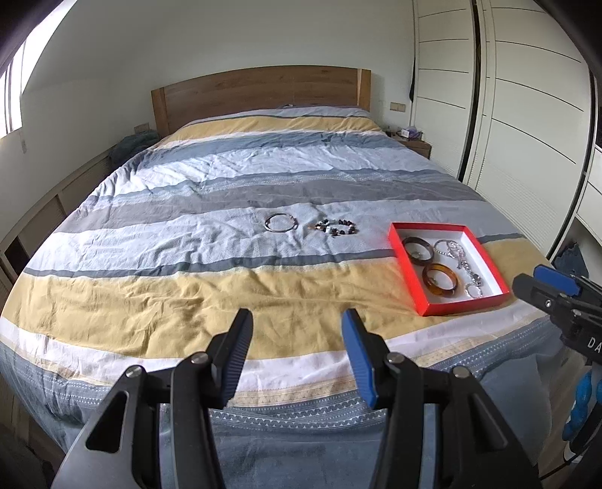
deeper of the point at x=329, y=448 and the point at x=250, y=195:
point at x=250, y=195
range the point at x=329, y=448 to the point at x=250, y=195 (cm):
58.9
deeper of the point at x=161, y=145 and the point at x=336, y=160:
point at x=161, y=145
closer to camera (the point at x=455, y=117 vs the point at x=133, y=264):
point at x=133, y=264
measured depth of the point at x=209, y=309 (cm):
33.0
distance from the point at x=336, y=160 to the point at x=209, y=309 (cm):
73.8
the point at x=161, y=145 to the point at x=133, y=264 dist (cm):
127.8
